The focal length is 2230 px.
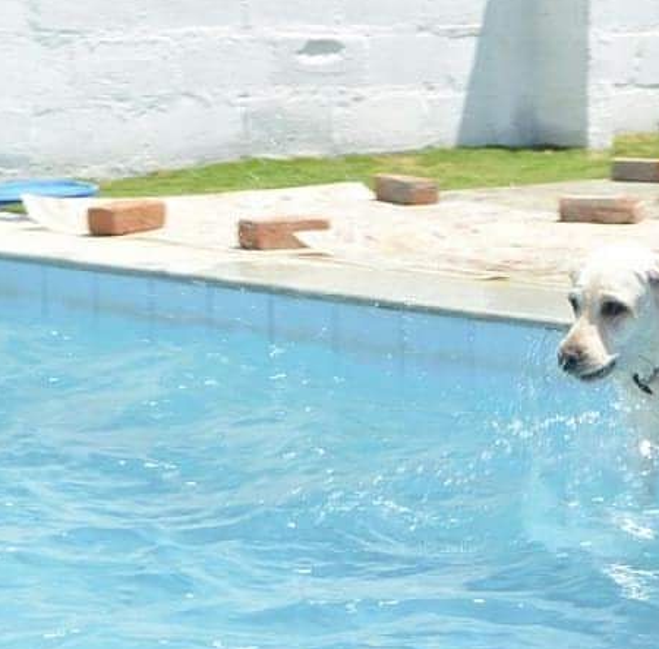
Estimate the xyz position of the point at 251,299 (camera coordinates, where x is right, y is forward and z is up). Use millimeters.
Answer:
(-294, 8374, 93)

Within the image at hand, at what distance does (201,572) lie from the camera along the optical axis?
5.63 m

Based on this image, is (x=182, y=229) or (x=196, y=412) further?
(x=182, y=229)

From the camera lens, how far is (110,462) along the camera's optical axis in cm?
681

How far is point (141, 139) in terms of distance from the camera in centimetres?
1247

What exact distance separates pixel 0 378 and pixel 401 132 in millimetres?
5723

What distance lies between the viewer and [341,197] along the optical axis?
10964 mm

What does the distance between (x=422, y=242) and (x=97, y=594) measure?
4113 mm

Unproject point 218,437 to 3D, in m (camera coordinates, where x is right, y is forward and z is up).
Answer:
(-0.35, 7.13, -0.36)

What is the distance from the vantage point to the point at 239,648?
4.99 metres

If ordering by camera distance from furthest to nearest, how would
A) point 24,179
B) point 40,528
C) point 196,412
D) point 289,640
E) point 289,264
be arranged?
1. point 24,179
2. point 289,264
3. point 196,412
4. point 40,528
5. point 289,640

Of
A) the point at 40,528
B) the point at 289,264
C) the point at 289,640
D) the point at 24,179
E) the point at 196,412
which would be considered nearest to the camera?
the point at 289,640

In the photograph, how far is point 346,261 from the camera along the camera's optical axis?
9.02m

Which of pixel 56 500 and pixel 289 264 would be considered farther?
pixel 289 264

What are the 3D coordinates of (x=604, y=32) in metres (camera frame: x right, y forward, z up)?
(1.69, 13.74, 1.80)

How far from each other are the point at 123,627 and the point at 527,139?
914 cm

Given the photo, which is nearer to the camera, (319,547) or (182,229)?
(319,547)

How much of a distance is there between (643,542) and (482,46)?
831 centimetres

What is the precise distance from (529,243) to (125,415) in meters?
2.38

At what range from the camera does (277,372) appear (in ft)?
26.3

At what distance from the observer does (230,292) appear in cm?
847

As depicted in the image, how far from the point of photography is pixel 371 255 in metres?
9.13

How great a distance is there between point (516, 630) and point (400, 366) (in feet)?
9.16
